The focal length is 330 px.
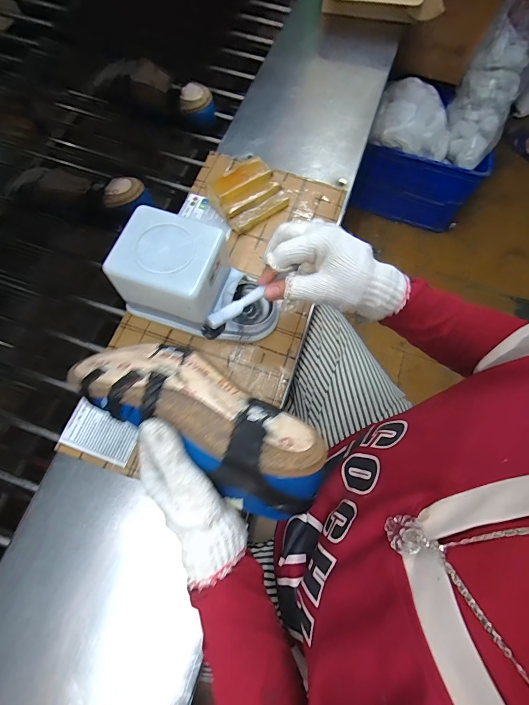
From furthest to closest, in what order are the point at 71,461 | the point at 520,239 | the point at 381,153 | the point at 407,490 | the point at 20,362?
1. the point at 520,239
2. the point at 381,153
3. the point at 20,362
4. the point at 71,461
5. the point at 407,490

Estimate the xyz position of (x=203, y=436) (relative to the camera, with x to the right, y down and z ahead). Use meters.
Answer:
(-0.049, 0.067, 0.267)

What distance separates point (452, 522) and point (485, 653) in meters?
0.053

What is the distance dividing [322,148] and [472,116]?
1044 millimetres

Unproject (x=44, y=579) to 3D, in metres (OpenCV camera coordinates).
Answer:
(-0.231, 0.239, 0.352)

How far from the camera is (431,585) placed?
0.162 metres

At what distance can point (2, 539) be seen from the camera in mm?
405

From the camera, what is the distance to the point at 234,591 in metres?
0.271

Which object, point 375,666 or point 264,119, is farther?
point 264,119

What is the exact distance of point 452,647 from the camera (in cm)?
14.0

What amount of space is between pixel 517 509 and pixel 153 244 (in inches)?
14.51

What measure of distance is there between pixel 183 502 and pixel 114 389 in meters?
0.106

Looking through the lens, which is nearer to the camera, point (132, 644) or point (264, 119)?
point (132, 644)

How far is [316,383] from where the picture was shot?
525mm

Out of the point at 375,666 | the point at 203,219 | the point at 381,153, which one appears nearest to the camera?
the point at 375,666

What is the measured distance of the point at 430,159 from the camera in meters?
1.239

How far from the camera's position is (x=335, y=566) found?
222 mm

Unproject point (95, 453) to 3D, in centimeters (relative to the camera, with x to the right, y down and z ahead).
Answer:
(-19.6, 11.8, 38.8)

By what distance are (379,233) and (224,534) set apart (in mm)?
1550

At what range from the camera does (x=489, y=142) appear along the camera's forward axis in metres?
1.227

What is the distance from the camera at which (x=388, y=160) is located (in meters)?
1.280

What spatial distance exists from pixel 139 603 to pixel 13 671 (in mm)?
126

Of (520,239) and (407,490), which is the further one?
(520,239)
